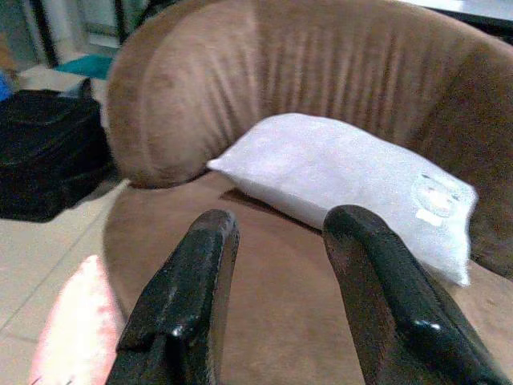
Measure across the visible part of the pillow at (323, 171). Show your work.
Real size ≈ 38.9 cm
Opposite edges: (242, 136), (468, 235)
Size in the image = √((468 − 242)² + (235 − 136)²) = 247 px
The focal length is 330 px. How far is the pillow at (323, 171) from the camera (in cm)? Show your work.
Depth = focal length × real size / size in the image = 330 × 38.9 / 247 = 52.0 cm
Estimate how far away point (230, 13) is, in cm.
66.9
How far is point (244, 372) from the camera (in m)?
0.423
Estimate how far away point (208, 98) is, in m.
0.657
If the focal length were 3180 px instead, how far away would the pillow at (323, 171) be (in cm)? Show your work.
Depth = focal length × real size / size in the image = 3180 × 38.9 / 247 = 500.8 cm
